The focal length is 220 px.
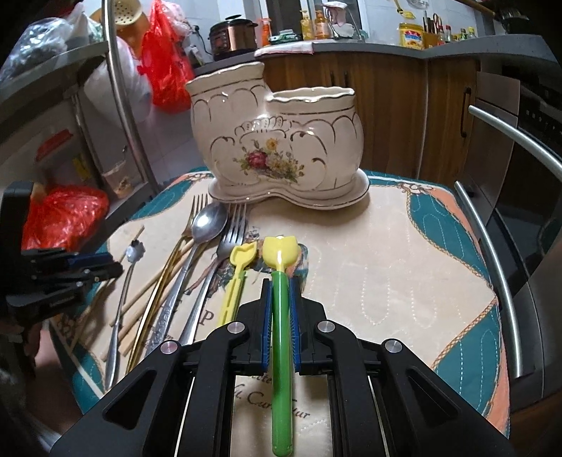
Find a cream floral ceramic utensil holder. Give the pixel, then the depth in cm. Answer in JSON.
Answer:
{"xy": [278, 146], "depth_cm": 17.8}

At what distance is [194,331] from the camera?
5.41 inches

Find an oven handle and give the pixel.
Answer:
[520, 134]

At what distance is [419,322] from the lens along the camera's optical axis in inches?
4.56

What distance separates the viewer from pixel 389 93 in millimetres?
752

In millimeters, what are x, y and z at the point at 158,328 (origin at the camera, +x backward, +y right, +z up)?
(-138, -96, -77)

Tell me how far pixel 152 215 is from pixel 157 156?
816 millimetres

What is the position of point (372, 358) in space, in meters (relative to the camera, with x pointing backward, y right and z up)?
(-0.066, 0.035, -0.049)

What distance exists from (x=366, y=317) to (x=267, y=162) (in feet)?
0.51

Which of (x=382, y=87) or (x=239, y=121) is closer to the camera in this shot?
(x=239, y=121)

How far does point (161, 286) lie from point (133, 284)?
0.04m

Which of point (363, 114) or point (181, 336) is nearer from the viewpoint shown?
point (181, 336)

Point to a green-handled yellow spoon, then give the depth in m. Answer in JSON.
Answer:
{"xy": [281, 317], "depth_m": 0.105}

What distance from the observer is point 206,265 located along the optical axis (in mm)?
189

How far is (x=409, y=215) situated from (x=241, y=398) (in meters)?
0.22

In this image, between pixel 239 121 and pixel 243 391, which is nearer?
pixel 243 391

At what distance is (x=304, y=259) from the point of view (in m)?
0.18

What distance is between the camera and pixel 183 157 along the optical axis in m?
1.08

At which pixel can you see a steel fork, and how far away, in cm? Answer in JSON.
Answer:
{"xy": [231, 230], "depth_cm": 21.5}

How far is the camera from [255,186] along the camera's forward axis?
0.23 m

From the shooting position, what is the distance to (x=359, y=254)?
0.17 metres
